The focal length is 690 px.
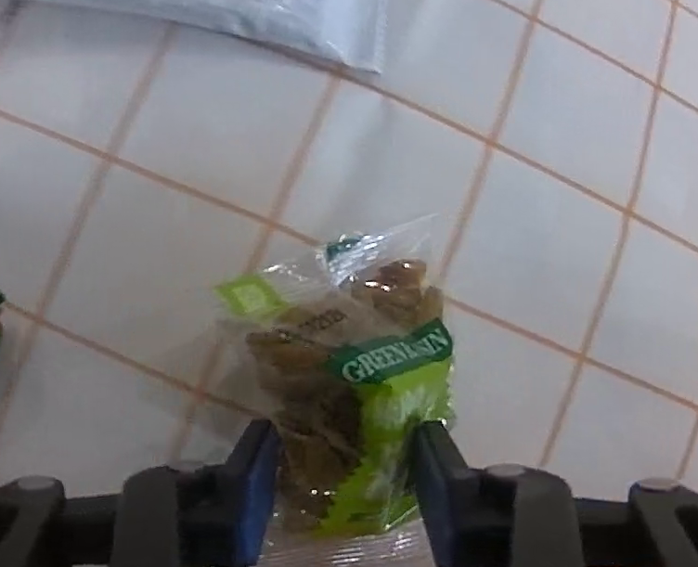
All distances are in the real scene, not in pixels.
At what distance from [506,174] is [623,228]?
0.135 ft

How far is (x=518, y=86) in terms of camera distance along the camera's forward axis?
19.9 centimetres

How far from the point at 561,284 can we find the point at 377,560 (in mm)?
94

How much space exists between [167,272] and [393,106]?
0.078m

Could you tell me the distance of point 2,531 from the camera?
3.04 inches

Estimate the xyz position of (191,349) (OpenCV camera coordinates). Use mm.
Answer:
(-41, 17, 178)

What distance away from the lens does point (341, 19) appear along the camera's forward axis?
0.188 m

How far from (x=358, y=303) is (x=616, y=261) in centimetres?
9.6

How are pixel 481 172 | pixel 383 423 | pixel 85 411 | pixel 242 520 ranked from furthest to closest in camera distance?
pixel 481 172 > pixel 85 411 > pixel 383 423 > pixel 242 520

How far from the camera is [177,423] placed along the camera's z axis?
6.89 inches

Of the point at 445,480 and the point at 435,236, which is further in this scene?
the point at 435,236

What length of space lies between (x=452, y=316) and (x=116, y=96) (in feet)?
0.365

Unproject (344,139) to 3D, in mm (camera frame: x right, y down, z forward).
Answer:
(-1, -40, 189)

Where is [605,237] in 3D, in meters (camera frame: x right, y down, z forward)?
(0.077, -0.014, 0.198)

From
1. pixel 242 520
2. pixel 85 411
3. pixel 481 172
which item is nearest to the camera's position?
pixel 242 520

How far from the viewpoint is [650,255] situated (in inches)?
7.88

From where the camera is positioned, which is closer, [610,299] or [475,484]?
[475,484]

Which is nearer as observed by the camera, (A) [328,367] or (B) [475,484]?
(B) [475,484]

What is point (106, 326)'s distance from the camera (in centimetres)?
17.5

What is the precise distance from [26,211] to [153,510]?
4.84 inches

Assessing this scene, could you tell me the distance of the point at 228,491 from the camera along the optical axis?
0.318ft

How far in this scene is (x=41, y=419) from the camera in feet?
0.557

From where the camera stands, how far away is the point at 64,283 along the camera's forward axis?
0.174 m
